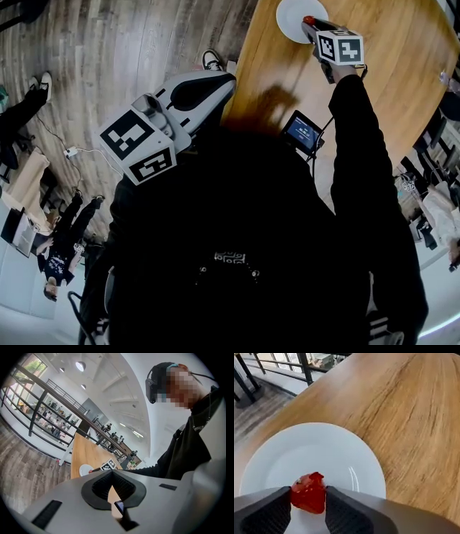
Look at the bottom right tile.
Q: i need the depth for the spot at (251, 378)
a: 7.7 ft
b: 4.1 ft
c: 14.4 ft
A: b
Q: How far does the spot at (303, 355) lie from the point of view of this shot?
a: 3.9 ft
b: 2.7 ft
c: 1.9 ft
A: b
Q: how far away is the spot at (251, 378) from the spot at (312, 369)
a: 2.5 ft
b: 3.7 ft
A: b
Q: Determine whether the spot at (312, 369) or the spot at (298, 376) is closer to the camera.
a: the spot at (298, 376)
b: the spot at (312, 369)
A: b
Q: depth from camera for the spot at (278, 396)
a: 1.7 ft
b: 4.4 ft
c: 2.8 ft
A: b
